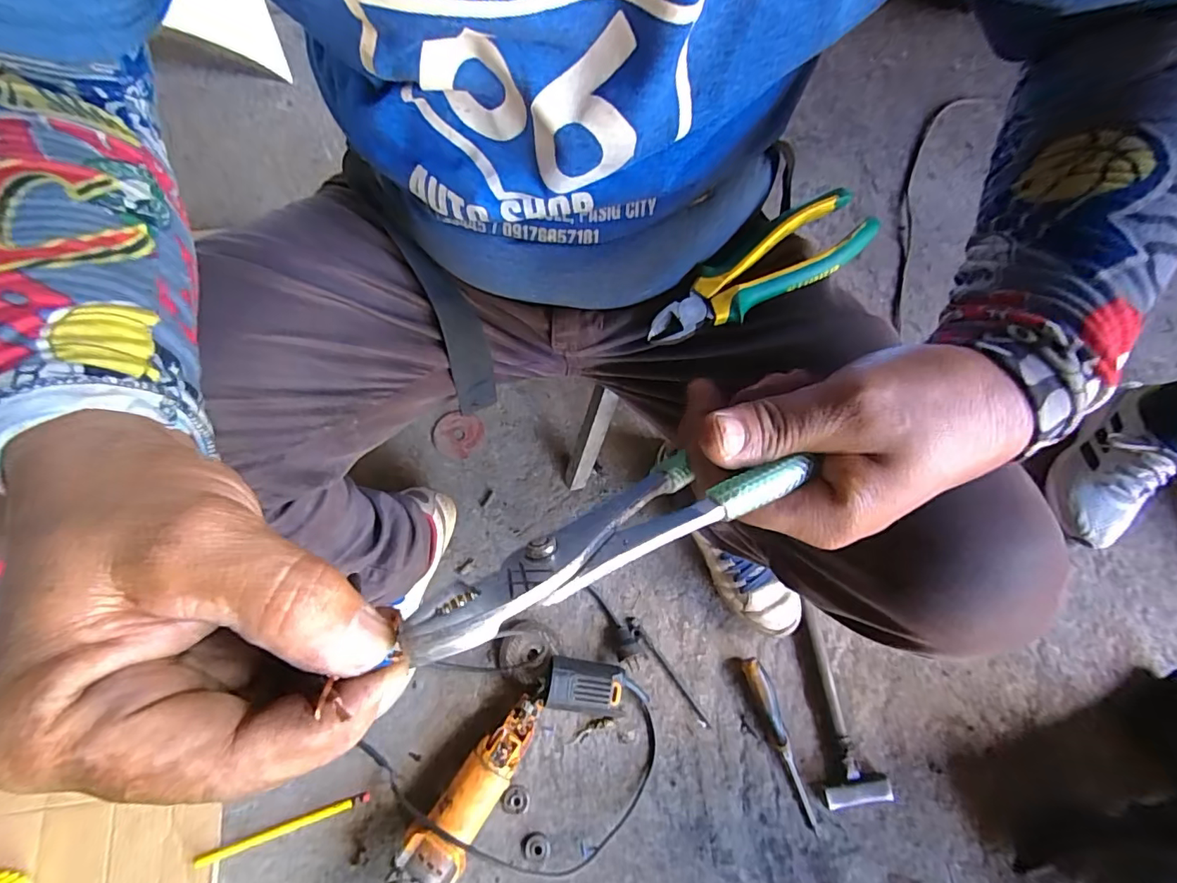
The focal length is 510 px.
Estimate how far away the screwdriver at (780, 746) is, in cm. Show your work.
Edge pixels: (742, 659), (817, 830)
Actual span across the view ~ 23.1 cm
Span in pixels = sqrt((817 - 742)**2 + (830 - 659)**2) = 187 px
Distance from the camera = focal length * actual span / span in pixels = 510 * 23.1 / 187 = 63.0 cm
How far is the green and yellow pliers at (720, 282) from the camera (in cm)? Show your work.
Edge pixels: (646, 335), (876, 220)
Actual span across the view ~ 18.0 cm
Span in pixels = sqrt((876 - 646)**2 + (335 - 220)**2) = 257 px
Distance from the camera = focal length * actual span / span in pixels = 510 * 18.0 / 257 = 35.7 cm
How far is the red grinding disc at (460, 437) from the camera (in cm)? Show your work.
Edge pixels: (431, 434), (484, 433)
Actual span across the view ~ 7.9 cm
Span in pixels = sqrt((484 - 431)**2 + (434 - 433)**2) = 53 px
Distance from the camera = focal length * actual span / span in pixels = 510 * 7.9 / 53 = 76.0 cm
